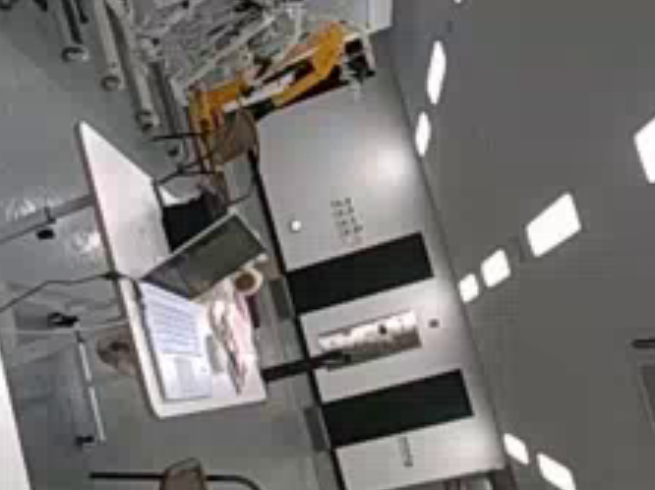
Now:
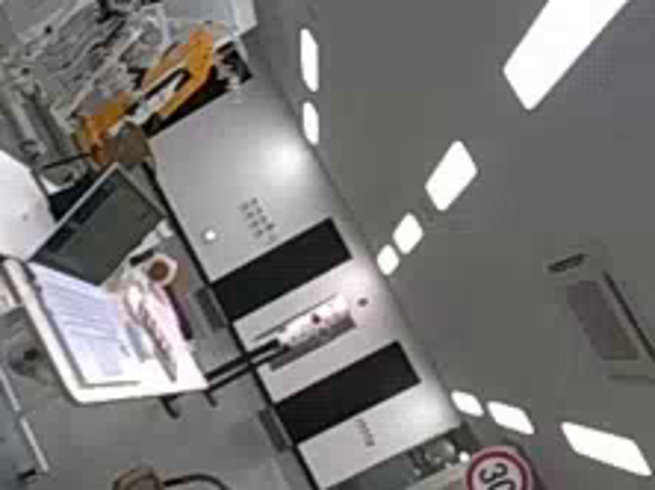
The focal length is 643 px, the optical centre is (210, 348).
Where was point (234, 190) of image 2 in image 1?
[330, 186]
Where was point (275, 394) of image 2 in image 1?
[326, 394]
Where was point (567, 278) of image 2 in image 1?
[648, 358]
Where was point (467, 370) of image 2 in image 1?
[525, 417]
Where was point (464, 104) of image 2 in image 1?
[584, 161]
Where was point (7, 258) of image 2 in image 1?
[122, 276]
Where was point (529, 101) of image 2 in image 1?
[654, 175]
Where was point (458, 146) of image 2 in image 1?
[567, 198]
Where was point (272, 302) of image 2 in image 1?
[343, 304]
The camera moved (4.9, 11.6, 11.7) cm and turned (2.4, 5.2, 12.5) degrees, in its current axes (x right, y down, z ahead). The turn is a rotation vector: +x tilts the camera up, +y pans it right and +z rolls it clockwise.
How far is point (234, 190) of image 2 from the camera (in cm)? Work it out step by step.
Same point in image 1: (330, 186)
Lens distortion: small
With the camera's turn undone = (330, 186) rotated by (-2.4, -5.2, -12.5) degrees = (236, 200)
Shift in y = 200 - 190 = 10 px
Pixels from centre = 200 - 348 = -148 px
Depth = (focal length × move down - pixels from centre × move ahead) / shift = (643 × 11.6 - (-148) × 11.7) / 10 = (7458.8 - (-1731.6)) / 10 = 9190.4 / 10 = 919.0 cm
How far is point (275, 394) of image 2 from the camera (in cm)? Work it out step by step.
Same point in image 1: (326, 394)
Lens distortion: small
With the camera's turn undone = (326, 394) rotated by (-2.4, -5.2, -12.5) degrees = (277, 401)
Shift in y = 401 - 394 = 7 px, too small to triangulate
Depth by eye ≈ 952.1 cm
